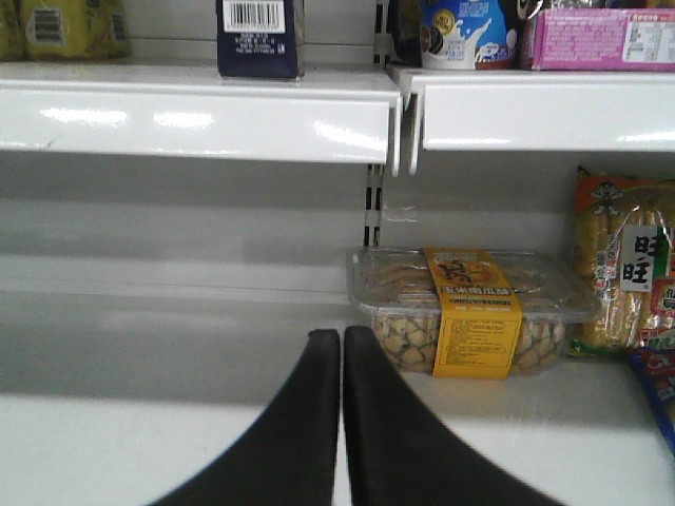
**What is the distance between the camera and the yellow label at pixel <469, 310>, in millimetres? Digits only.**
483

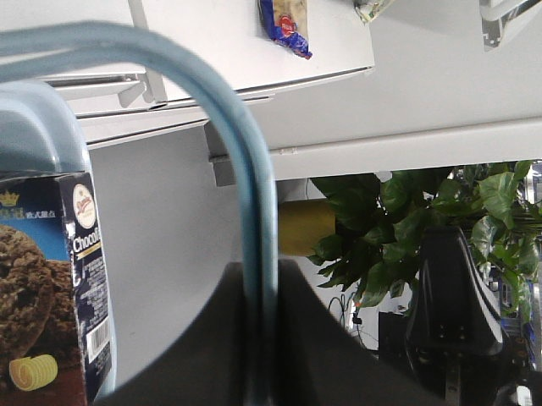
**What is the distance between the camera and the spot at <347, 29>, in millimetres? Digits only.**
970

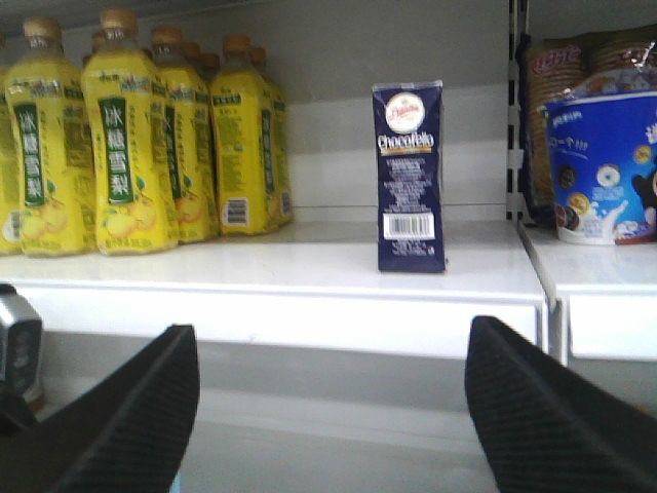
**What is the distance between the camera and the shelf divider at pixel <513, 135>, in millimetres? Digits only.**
569

